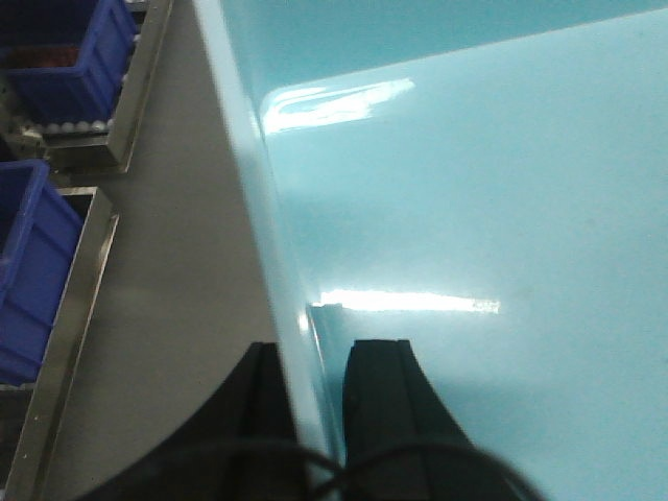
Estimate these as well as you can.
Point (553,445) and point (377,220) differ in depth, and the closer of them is point (553,445).
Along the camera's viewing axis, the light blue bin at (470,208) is 19.5 cm out.
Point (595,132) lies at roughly 19.7 cm from the camera.
